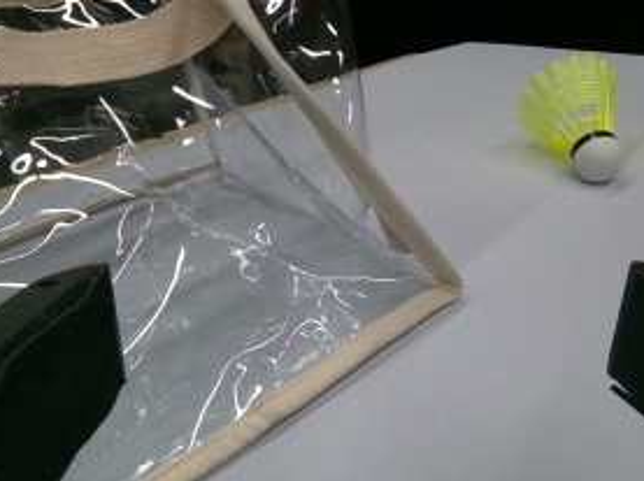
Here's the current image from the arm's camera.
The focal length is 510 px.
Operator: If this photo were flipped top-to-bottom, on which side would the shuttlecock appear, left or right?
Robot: right
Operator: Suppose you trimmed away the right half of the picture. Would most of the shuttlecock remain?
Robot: no
